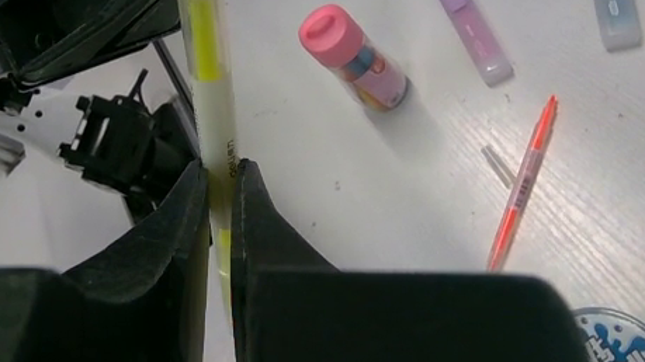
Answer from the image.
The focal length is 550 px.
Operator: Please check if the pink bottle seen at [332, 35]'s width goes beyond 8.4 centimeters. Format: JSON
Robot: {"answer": false}
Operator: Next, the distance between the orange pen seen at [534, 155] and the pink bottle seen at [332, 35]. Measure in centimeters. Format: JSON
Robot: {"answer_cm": 17.2}
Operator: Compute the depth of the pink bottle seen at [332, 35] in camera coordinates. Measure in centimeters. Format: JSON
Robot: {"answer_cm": 41.3}
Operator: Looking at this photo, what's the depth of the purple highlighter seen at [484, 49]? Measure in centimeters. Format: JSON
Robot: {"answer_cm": 45.5}
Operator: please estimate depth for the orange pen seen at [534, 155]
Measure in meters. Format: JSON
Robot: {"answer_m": 0.402}
